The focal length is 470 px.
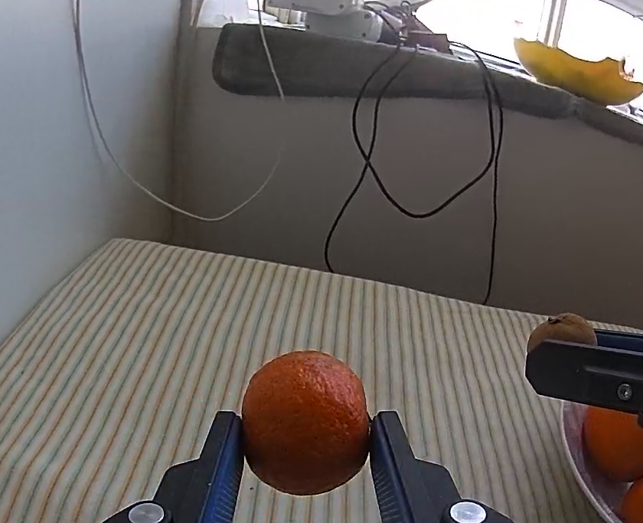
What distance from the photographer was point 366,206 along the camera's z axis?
56.0 cm

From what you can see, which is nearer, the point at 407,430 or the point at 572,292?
the point at 407,430

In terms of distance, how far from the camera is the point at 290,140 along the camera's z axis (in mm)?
531

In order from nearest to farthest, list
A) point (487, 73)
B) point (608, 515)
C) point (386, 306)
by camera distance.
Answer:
point (608, 515), point (386, 306), point (487, 73)

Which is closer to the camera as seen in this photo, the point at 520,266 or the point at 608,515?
the point at 608,515

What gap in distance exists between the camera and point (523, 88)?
0.483m

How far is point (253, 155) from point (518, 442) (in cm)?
42.2

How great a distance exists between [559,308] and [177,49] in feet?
1.986

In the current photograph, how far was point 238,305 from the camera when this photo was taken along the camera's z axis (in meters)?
0.343

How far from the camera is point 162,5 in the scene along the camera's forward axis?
429 mm

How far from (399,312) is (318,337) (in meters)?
0.074

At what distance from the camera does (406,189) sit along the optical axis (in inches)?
21.46

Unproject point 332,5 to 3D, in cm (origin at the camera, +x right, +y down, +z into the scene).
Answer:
(1.5, -30.1, 49.4)

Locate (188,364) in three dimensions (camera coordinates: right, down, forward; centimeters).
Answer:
(-8.4, 6.4, 28.3)

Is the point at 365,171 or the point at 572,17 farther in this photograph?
the point at 572,17

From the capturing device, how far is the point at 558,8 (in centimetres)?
105.3

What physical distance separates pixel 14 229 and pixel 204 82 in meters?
0.313

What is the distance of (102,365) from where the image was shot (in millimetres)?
267

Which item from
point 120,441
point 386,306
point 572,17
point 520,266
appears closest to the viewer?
point 120,441

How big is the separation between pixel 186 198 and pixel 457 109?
34.6 centimetres

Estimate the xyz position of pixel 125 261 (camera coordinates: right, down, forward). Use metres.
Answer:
(-0.163, -0.002, 0.370)

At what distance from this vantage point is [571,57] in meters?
0.469

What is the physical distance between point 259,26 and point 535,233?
1.375 ft
